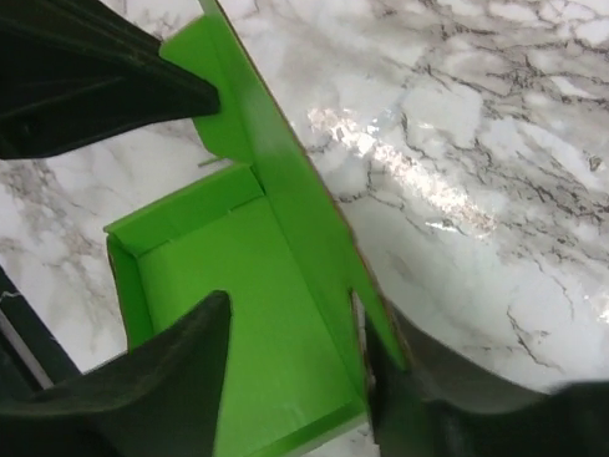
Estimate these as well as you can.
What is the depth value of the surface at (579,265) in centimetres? 21.4 centimeters.
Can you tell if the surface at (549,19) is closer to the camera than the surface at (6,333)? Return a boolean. True
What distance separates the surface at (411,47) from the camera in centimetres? 25.9 centimeters.
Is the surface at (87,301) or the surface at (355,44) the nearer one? The surface at (355,44).
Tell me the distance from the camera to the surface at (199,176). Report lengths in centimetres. 30.0 centimeters.
